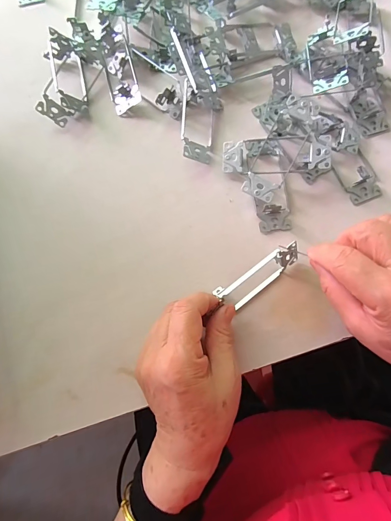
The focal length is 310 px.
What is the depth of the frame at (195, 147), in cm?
33.7
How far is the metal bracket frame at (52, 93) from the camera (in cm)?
34.9
